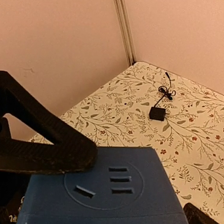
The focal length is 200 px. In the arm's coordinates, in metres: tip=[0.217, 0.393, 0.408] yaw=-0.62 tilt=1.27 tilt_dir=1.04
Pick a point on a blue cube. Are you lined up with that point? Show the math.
Blue cube: at (109, 211)
Where the gripper would land if lowered straight down: (94, 219)
Error right in the image: about 0.014 m
Error up in the image: about -0.007 m (measured parallel to the ground, though from here the point appears above the landing spot)
Image right, in the arm's axes = (cos(yaw), sin(yaw)) = (cos(-0.62), sin(-0.62)) = (0.814, -0.581)
Image up, in the arm's axes = (-sin(yaw), cos(yaw)) = (0.581, 0.814)
Move = error right * image right + error up * image up = 0.014 * (0.814, -0.581) + (-0.007) * (0.581, 0.814) = (0.007, -0.014) m
Goal = tip + move = (0.217, 0.393) + (0.007, -0.014) = (0.224, 0.379) m
Length of the move = sqrt(0.007^2 + (-0.014)^2) = 0.016 m
Lined up (within 0.02 m)? 0.016 < 0.02, so yes
